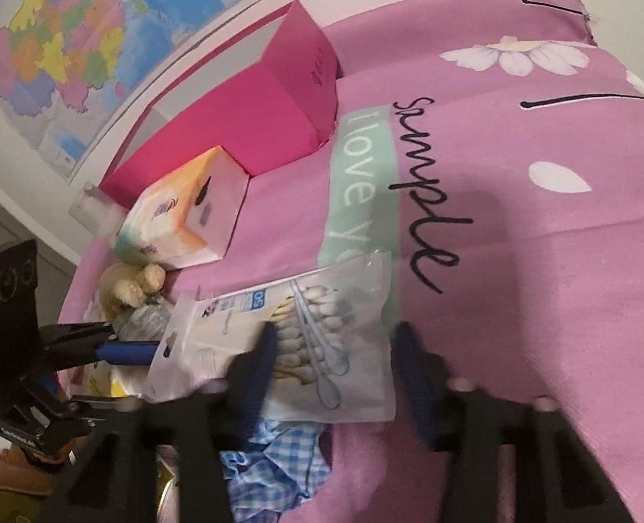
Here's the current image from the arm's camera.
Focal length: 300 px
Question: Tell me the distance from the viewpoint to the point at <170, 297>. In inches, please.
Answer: Close to 9.3 in.

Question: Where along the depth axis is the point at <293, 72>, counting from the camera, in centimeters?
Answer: About 19.2 cm from the camera.

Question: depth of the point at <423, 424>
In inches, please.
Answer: Around 2.7 in.

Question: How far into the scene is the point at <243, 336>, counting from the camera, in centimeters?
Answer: Somewhere near 15.6 cm.

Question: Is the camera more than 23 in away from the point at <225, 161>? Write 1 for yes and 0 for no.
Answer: 0

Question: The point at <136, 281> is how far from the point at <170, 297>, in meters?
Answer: Around 0.035 m.

